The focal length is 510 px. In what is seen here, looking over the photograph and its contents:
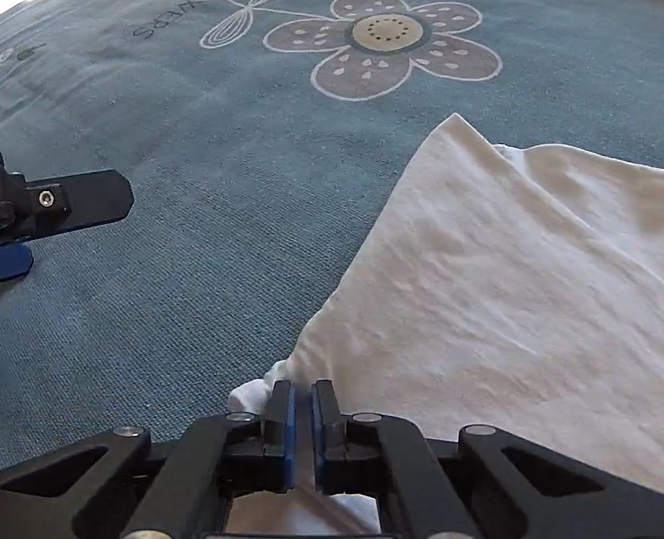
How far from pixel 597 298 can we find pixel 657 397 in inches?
1.74

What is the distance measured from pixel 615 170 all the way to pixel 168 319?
211 mm

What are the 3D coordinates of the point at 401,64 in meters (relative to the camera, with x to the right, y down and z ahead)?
(0.046, -0.132, 0.314)

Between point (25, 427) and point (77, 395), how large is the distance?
2.7 centimetres

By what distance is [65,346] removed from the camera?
197 millimetres

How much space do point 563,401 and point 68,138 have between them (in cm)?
32.9

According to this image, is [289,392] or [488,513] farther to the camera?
[289,392]

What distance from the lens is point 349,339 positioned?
0.540 feet

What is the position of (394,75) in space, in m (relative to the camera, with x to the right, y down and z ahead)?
(0.039, -0.119, 0.303)

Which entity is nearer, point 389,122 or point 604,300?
point 604,300

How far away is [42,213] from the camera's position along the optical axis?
13.8 cm

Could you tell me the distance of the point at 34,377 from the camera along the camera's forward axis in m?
0.187

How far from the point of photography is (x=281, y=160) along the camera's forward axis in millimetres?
257

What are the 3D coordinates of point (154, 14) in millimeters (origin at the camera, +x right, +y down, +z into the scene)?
(-170, -252, 441)

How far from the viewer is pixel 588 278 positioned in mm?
181

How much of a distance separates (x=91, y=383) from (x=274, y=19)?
326 mm

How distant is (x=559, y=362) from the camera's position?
162 mm

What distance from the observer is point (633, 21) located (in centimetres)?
34.0

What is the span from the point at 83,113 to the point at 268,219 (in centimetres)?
20.1

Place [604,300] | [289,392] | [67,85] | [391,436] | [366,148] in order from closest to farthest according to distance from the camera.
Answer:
[391,436] < [289,392] < [604,300] < [366,148] < [67,85]

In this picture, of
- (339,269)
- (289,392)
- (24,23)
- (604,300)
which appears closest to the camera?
(289,392)

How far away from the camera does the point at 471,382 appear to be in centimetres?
16.1

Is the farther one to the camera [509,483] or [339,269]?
[339,269]
